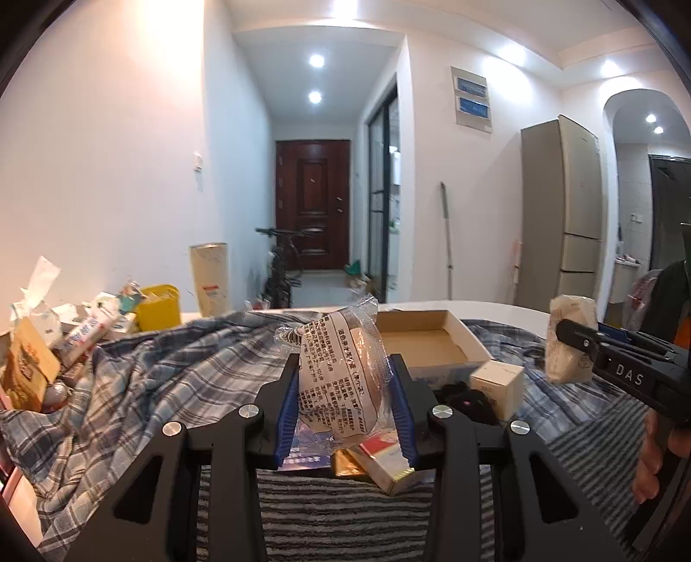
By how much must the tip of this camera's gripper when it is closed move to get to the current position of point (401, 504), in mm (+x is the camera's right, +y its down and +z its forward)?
(40, 115, 10)

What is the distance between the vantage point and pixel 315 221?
4153 millimetres

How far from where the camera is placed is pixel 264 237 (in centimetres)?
324.9

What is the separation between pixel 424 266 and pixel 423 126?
3.101ft

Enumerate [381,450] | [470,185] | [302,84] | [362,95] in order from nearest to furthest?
[381,450] < [470,185] < [302,84] < [362,95]

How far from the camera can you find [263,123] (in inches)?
105.14

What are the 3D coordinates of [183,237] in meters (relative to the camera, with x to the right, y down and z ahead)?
(-0.771, -0.259, 1.084)

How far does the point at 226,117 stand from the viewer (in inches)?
57.33

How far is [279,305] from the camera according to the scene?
2.018 metres

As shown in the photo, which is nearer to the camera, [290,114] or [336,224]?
[290,114]

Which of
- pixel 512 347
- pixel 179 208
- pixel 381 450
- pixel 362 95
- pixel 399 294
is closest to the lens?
pixel 381 450

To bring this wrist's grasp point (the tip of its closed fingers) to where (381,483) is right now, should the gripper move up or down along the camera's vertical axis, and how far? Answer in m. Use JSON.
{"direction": "down", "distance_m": 0.103}

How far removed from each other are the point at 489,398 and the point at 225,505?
0.919 ft

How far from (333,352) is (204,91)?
5.412 ft

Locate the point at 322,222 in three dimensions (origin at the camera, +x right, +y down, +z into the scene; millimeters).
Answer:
(-357, -1106, 4171)

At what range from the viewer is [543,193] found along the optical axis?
4.619 feet

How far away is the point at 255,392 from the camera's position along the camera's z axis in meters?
0.309

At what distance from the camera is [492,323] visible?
1.444 ft

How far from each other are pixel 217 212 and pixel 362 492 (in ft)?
5.793

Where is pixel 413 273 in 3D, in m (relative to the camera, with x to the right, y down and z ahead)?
(0.449, -0.119, 1.691)

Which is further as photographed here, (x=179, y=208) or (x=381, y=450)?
(x=179, y=208)

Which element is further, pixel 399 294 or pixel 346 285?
pixel 346 285

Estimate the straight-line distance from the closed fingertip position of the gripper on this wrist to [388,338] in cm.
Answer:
33.6

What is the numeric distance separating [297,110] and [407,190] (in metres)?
2.585

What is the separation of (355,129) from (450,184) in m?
2.829

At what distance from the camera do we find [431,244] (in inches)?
64.97

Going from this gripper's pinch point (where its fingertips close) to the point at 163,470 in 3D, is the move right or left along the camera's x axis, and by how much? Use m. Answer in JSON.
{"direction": "left", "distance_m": 0.046}
